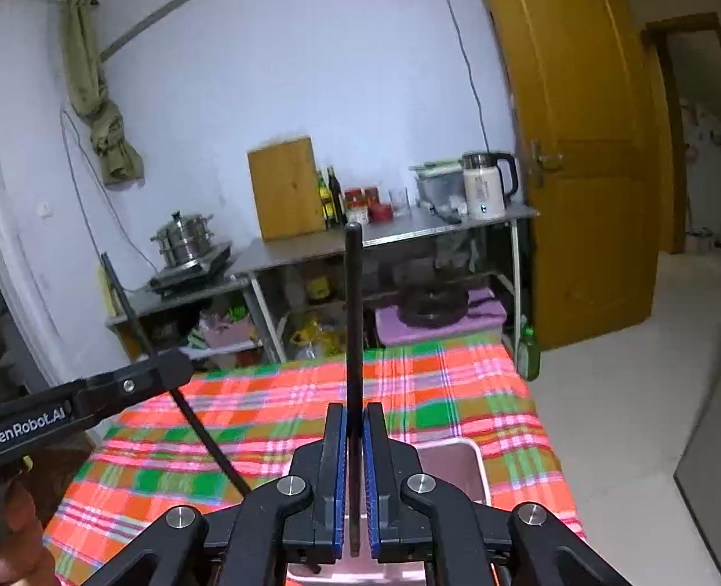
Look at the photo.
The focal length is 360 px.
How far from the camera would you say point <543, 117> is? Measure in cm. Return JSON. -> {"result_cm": 114.1}
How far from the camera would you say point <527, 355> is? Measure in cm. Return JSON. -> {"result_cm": 138.9}
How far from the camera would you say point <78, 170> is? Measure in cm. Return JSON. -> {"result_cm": 115.0}
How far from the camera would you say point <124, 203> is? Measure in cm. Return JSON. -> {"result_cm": 152.8}
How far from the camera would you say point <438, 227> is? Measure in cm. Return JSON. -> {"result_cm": 124.6}
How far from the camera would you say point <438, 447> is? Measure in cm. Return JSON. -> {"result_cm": 24.2}
